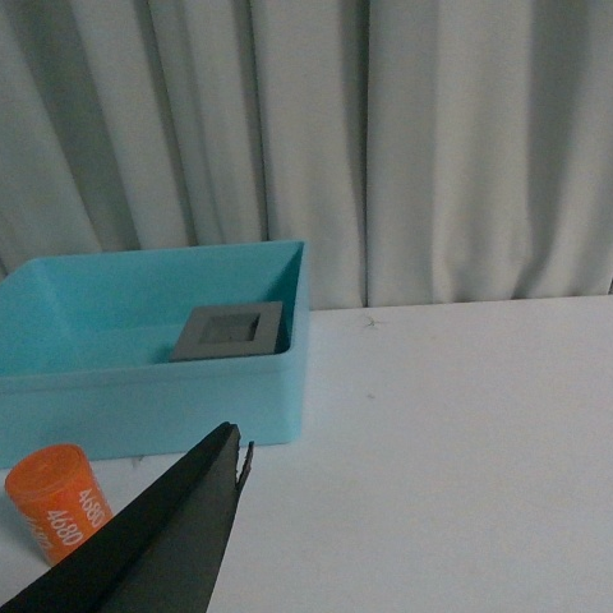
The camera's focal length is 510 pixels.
**Would the gripper still be short of the orange cylinder after advancing 20 centimetres in the direction it points? Answer yes or no.**
No.

**Give the lateral move that would center the gripper on the orange cylinder. No need to be exact. Reply in plain English.**
The left/right gap between the gripper fingers and the orange cylinder measures 22 centimetres to the left.

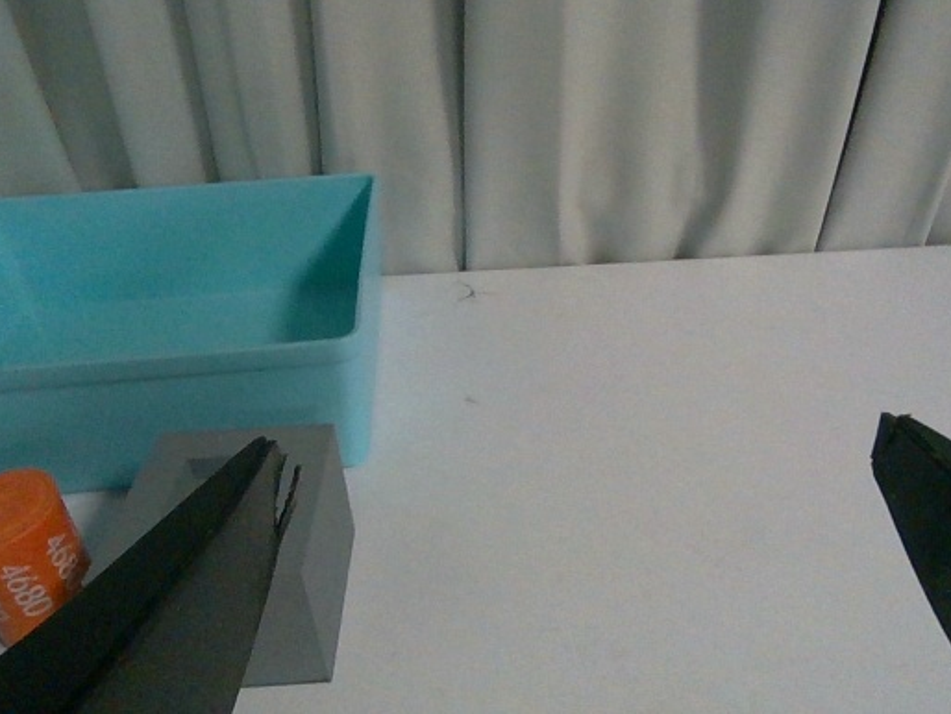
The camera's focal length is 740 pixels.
**Would the gripper still be short of the orange cylinder after advancing 7 centimetres in the direction it points? Answer yes or no.**
Yes.

**Give the lateral move that would center the gripper on the orange cylinder. No need to be exact. Reply in plain English.**
The left/right gap between the gripper fingers and the orange cylinder measures 22 centimetres to the left.

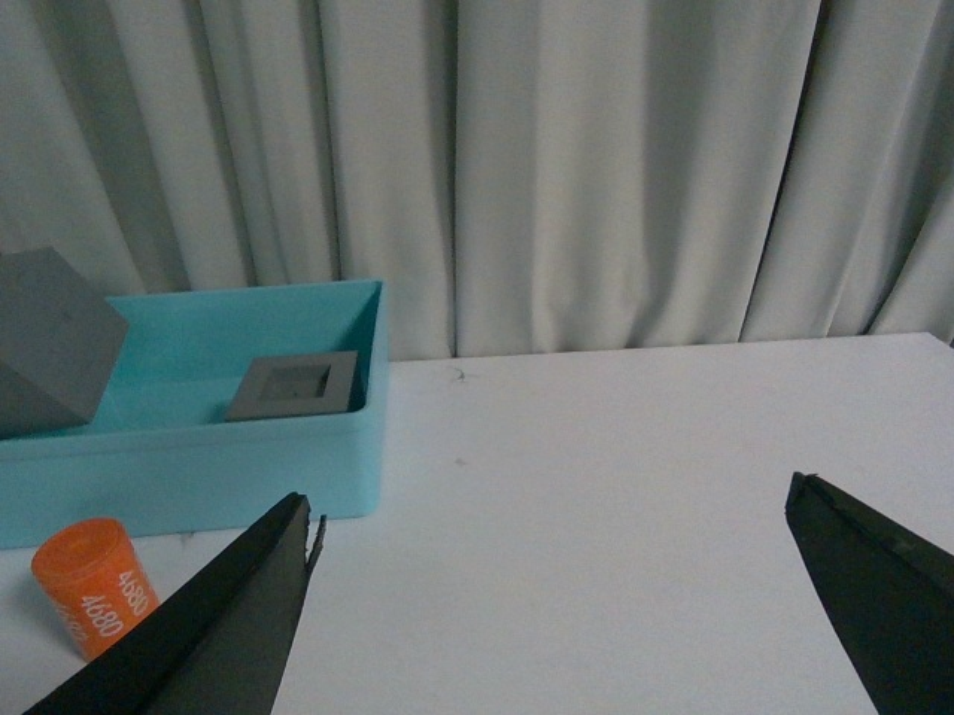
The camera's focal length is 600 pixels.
**Would the gripper still be short of the orange cylinder after advancing 10 centimetres in the direction it points? Answer yes or no.**
Yes.

**Give the lateral move that would center the gripper on the orange cylinder. No need to be exact. Reply in plain English.**
The left/right gap between the gripper fingers and the orange cylinder measures 22 centimetres to the left.

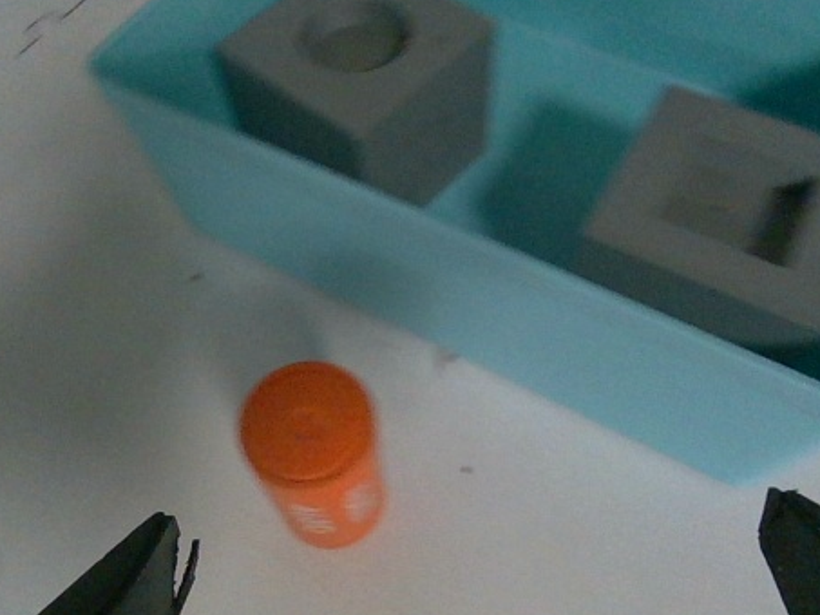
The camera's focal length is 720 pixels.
**Would the gripper still be short of the orange cylinder after advancing 6.8 centimetres in the direction it points? Answer yes or no.**
Yes.

**Give the lateral move that would center the gripper on the orange cylinder. No need to be exact. Reply in plain English.**
The left/right gap between the gripper fingers and the orange cylinder measures 3 centimetres to the left.

